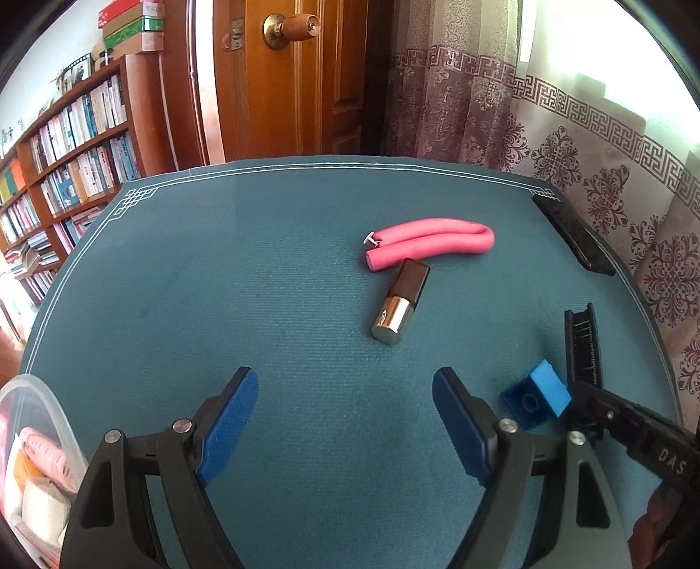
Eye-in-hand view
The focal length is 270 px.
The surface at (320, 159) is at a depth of 33.6 centimeters.
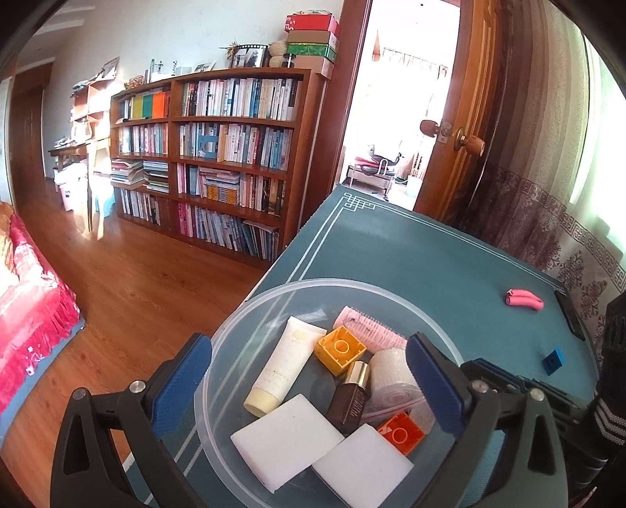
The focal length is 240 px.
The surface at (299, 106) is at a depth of 84.1 centimeters.
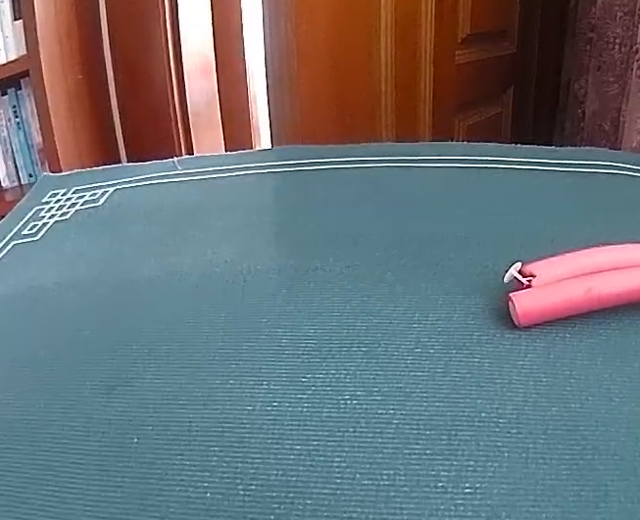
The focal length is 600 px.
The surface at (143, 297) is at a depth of 30.9 centimeters.
